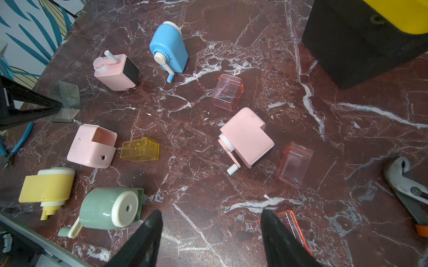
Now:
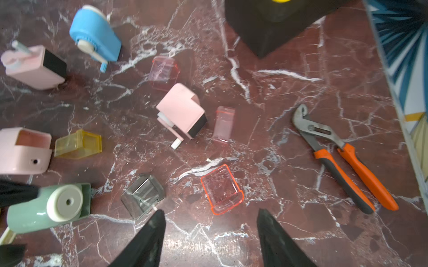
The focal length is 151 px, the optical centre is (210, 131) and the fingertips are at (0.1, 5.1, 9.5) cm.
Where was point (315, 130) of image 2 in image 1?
[422, 196]
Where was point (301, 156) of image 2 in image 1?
[393, 224]
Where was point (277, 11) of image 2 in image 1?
[400, 43]
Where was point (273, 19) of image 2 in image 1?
[388, 53]
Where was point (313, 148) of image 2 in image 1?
[415, 219]
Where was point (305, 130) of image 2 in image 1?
[405, 192]
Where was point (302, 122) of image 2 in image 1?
[402, 180]
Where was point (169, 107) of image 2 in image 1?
[235, 133]
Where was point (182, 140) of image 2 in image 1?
[239, 167]
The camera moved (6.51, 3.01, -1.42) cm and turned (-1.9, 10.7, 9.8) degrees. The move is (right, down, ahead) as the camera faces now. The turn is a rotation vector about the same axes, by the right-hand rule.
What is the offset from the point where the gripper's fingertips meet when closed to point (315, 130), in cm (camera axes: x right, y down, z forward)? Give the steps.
Match in image 1: (422, 196)
Lens distortion: small
Corrected for the turn = (422, 196) rotated by (1.9, -10.7, -9.8) degrees = (359, 151)
Parallax in x = 359 - 315 = 44 px
Pixels from centre = 359 - 210 = 149 px
Depth = (focal length * move right - pixels from centre * move ahead) / parallax = (151 * 6.51 - 149 * (-1.42)) / 44 = (983.01 - (-211.58)) / 44 = 1194.59 / 44 = 27.1 cm
Right of the camera ≈ 19.1 cm
Down from the camera ≈ -0.1 cm
From the fingertips = (right, down, depth) - fingertips = (19.1, -0.1, 27.1) - (0.1, 5.1, 9.5) = (19.0, -5.2, 17.6) cm
Would closing now pinch that exact spot? no
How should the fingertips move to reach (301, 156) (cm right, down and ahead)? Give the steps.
Match in image 1: (393, 224)
Lens distortion: small
Corrected for the turn = (393, 224) rotated by (1.9, -10.7, -9.8) degrees = (343, 178)
Parallax in x = 343 - 301 = 42 px
Pixels from centre = 343 - 210 = 133 px
Depth = (focal length * move right - pixels from centre * move ahead) / parallax = (151 * 6.51 - 133 * (-1.42)) / 42 = (983.01 - (-188.86)) / 42 = 1171.87 / 42 = 27.9 cm
Right of the camera ≈ 16.9 cm
Down from the camera ≈ 4.4 cm
From the fingertips = (right, down, depth) - fingertips = (16.9, 4.4, 27.9) - (0.1, 5.1, 9.5) = (16.8, -0.7, 18.4) cm
Would closing now pinch that exact spot? no
